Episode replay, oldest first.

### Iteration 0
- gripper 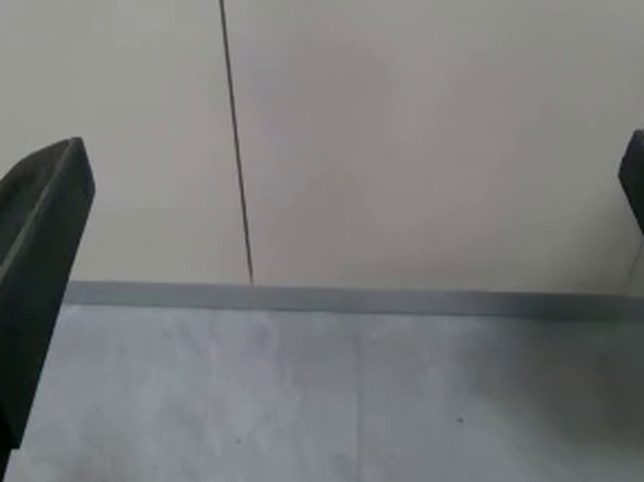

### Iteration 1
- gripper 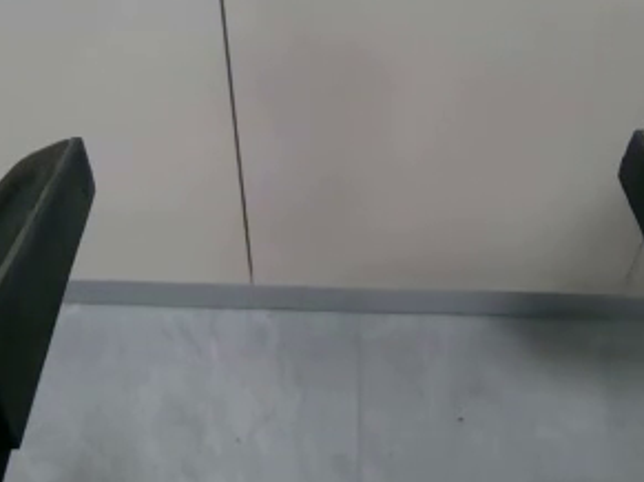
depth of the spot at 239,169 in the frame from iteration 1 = 68.6 centimetres
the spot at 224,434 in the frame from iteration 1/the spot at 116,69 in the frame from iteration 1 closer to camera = The spot at 116,69 in the frame from iteration 1
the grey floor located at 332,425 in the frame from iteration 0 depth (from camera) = 82.3 centimetres
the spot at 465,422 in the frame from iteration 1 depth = 82.1 centimetres
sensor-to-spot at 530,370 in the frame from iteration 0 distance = 86.3 centimetres
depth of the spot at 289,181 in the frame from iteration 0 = 70.0 centimetres
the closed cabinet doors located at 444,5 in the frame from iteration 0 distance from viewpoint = 55.2 centimetres
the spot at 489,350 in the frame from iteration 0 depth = 88.0 centimetres
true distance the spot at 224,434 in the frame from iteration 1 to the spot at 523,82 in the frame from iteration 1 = 49.8 centimetres
